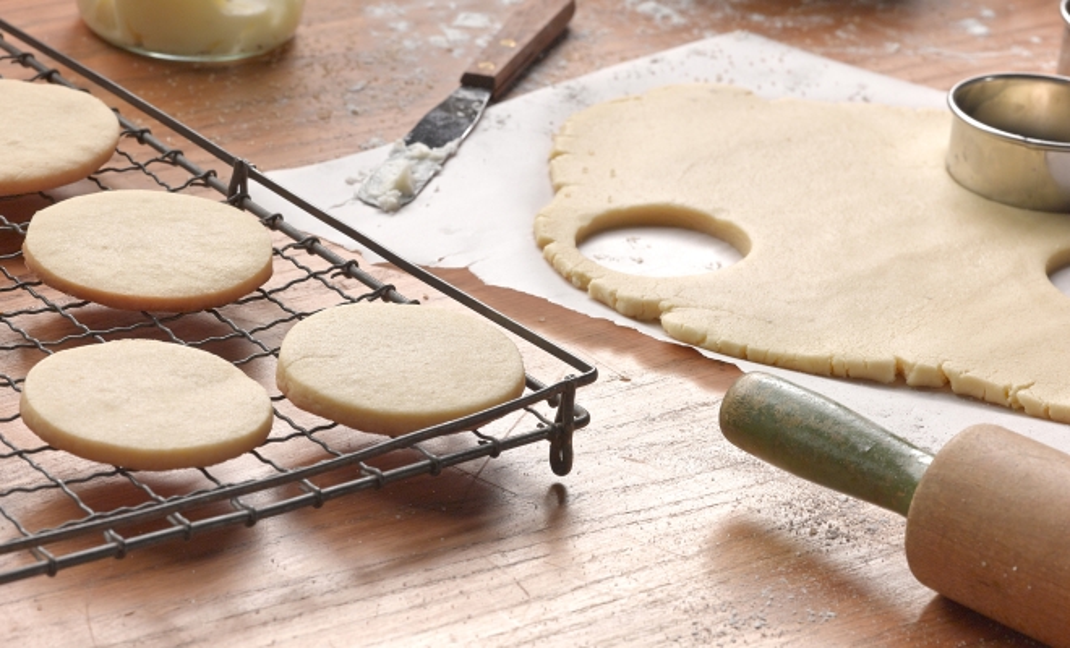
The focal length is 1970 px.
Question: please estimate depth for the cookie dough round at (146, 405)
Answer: 55.6 centimeters.

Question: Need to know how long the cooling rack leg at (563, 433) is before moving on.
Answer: 2.8 centimeters.

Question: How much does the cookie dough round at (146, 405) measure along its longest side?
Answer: 7.0 centimeters.

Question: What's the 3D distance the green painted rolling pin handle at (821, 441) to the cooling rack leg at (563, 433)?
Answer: 7.5 centimeters.

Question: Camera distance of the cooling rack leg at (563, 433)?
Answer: 58.0 centimeters.

